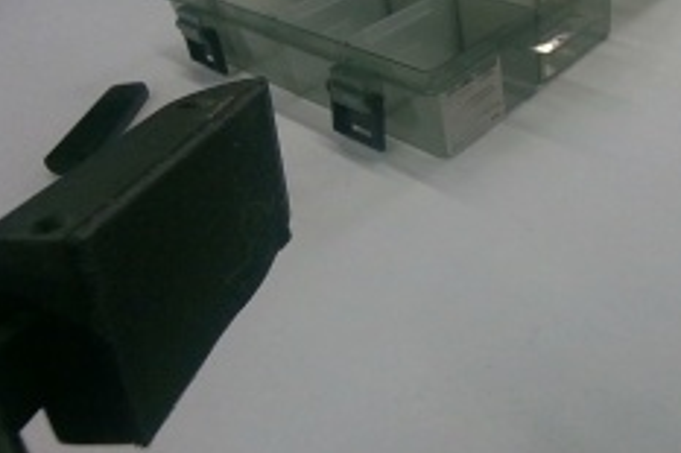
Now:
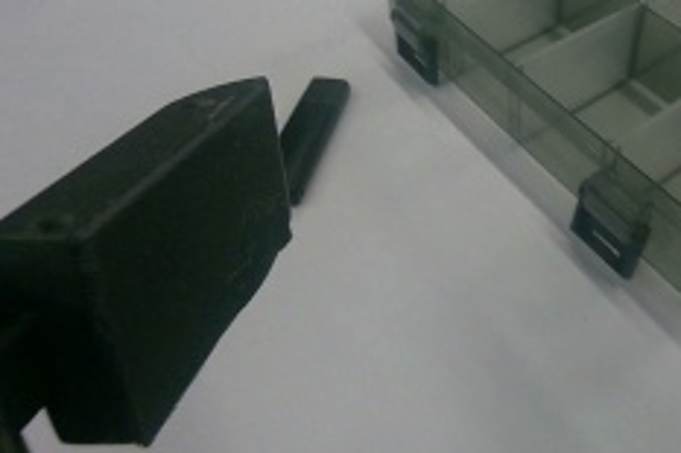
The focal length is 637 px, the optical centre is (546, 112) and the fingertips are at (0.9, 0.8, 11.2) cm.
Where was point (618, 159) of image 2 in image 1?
[349, 50]
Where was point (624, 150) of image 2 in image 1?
[351, 42]
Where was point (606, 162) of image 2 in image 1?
[342, 58]
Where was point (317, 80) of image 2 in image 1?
[114, 88]
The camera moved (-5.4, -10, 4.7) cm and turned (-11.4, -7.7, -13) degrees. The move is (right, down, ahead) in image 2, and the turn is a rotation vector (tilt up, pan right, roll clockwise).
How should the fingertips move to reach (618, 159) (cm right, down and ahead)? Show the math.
Match in image 1: (349, 50)
Lens distortion: small
With the camera's turn undone = (349, 50) rotated by (11.4, 7.7, 13) degrees = (466, -112)
Shift in y = -112 - 159 = -271 px
Pixels from centre = -112 - 112 = -224 px
Depth = (focal length · move down - pixels from centre · move ahead) / shift = (637 · (-10) - (-224) · 4.7) / (-271) = (-6370 - (-1052.8)) / (-271) = -5317.2 / (-271) = 19.6 cm
Right of the camera = (x - centre x) · depth / focal length = (618 - 546) · 19.6 / 637 = 2.2 cm
Down from the camera = (y - centre y) · depth / focal length = (159 - 112) · 19.6 / 637 = 1.4 cm
Offset = (right, down, depth) - fingertips = (2.2, 1.4, 19.6) - (0.9, 0.8, 11.2) = (1.3, 0.6, 8.4) cm
Would the fingertips close on that exact spot? no
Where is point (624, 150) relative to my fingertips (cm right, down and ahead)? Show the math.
Match in image 1: (351, 42)
Lens distortion: small
With the camera's turn undone = (351, 42) rotated by (11.4, 7.7, 13) degrees = (469, -120)
Shift in y = -120 - 150 = -270 px
Pixels from centre = -120 - 112 = -232 px
Depth = (focal length · move down - pixels from centre · move ahead) / shift = (637 · (-10) - (-232) · 4.7) / (-270) = (-6370 - (-1090.4)) / (-270) = -5279.6 / (-270) = 19.6 cm
Right of the camera = (x - centre x) · depth / focal length = (624 - 546) · 19.6 / 637 = 2.4 cm
Down from the camera = (y - centre y) · depth / focal length = (150 - 112) · 19.6 / 637 = 1.2 cm
Offset = (right, down, depth) - fingertips = (2.4, 1.2, 19.6) - (0.9, 0.8, 11.2) = (1.5, 0.4, 8.4) cm
Would the fingertips close on that exact spot? no
